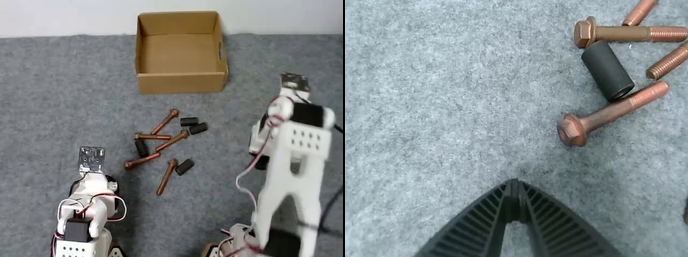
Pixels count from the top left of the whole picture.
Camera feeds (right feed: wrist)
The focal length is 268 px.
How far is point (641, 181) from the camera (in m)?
0.16
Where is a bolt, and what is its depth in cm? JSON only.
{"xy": [613, 109], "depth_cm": 15.8}
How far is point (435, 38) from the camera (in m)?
0.18
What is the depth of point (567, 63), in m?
0.18
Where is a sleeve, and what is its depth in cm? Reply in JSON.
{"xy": [608, 68], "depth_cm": 15.9}
